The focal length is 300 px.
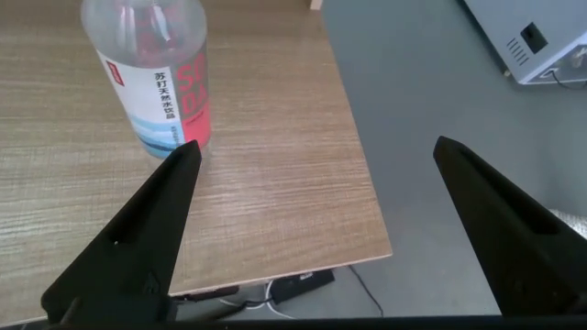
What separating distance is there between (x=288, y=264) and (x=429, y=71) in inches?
60.91

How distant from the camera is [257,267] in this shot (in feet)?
0.865

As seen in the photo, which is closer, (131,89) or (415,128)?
(131,89)

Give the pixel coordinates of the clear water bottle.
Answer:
(150, 74)

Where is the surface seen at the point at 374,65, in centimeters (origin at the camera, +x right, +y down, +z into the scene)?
(39.6, -47.3, 143.9)

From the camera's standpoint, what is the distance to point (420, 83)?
1.469 m

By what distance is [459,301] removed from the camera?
1083 mm

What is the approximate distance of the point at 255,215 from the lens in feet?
0.922

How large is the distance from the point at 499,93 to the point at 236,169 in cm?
178.6

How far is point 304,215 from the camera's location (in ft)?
0.958

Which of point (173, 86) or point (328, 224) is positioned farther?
point (328, 224)

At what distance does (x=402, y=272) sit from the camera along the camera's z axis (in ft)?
3.516

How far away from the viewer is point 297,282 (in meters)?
0.944

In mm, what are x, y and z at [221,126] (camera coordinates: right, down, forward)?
(-74, -39, 312)

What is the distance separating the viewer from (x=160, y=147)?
0.714ft

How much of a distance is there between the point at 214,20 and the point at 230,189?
0.735 ft

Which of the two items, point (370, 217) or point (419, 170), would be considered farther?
point (419, 170)

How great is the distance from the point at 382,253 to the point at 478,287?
110.3 centimetres
